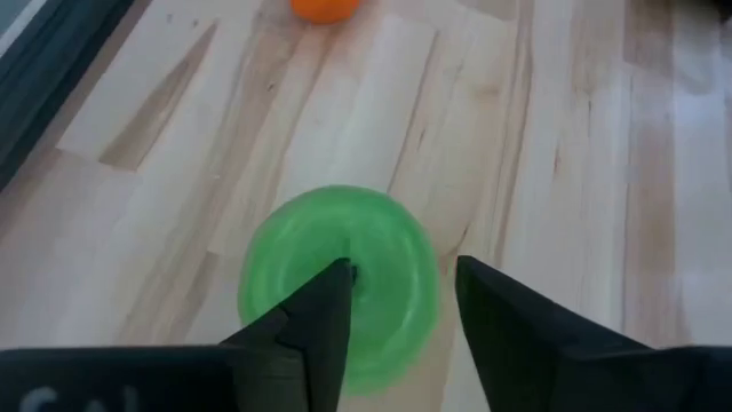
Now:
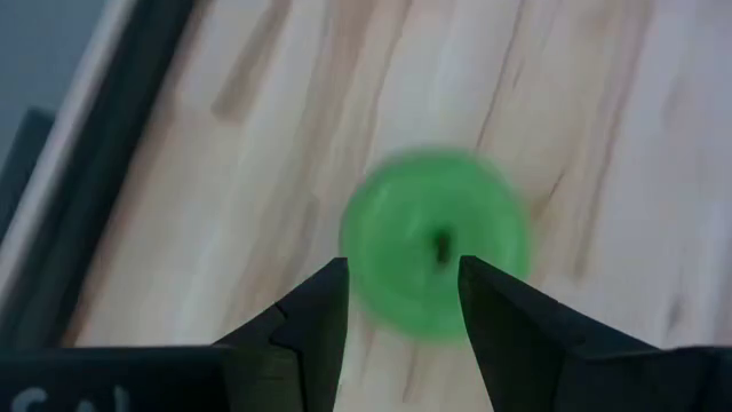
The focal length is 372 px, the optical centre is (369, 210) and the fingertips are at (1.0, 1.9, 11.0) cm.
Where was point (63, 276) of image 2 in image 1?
out of view
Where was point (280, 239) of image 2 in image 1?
[167, 295]
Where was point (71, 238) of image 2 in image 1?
out of view
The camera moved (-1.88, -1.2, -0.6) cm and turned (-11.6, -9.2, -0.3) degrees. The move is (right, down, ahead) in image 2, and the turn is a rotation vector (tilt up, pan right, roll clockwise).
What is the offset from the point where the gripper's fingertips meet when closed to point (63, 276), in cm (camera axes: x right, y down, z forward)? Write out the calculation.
Same point in image 1: out of view, so can't triangulate
Depth by eye: about 18.4 cm
Right of the camera: about -15.4 cm
Down from the camera: about 3.3 cm
Offset = (right, down, depth) - fingertips = (-15.4, 3.3, 18.4) - (1.0, 1.9, 11.0) = (-16.4, 1.4, 7.4) cm
Would closing now pinch that exact spot? no
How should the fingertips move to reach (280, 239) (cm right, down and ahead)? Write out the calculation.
Same point in image 1: (167, 295)
Lens distortion: small
Without the rotation = (167, 295) rotated by (11.6, 9.2, 0.3) degrees = (242, 214)
Shift in x = 242 - 280 = -38 px
Pixels from centre = 242 - 369 = -127 px
Depth = (focal length * move right - pixels from centre * move ahead) / shift = (372 * (-1.88) - (-127) * (-0.6)) / (-38) = (-699.36 - 76.2) / (-38) = -775.56 / (-38) = 20.4 cm
Right of the camera = (x - centre x) * depth / focal length = (280 - 369) * 20.4 / 372 = -4.9 cm
Down from the camera = (y - centre y) * depth / focal length = (239 - 210) * 20.4 / 372 = 1.6 cm
Offset = (right, down, depth) - fingertips = (-4.9, 1.6, 20.4) - (1.0, 1.9, 11.0) = (-5.9, -0.3, 9.4) cm
Would closing now pinch that exact spot? no
